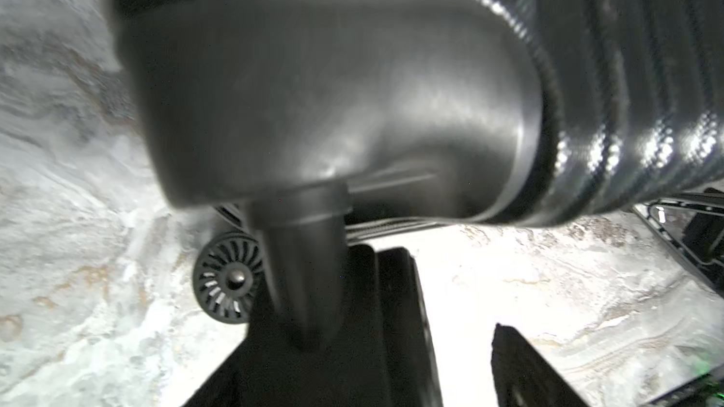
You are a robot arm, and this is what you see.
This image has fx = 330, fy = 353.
Centering the tool tip on the wheel caster at (227, 269) calls for a sideways translation of 10.2cm left.
